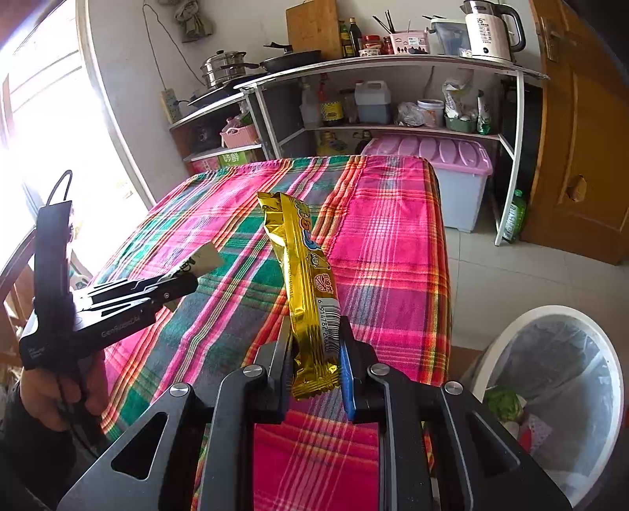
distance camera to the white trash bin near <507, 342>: 163 mm
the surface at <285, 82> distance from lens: 966 mm
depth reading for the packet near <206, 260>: 215 mm
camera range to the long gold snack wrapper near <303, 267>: 114 mm
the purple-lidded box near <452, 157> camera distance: 759 mm
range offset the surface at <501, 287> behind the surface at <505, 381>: 461 mm
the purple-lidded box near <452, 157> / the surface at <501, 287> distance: 524 mm
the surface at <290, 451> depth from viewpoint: 120 mm
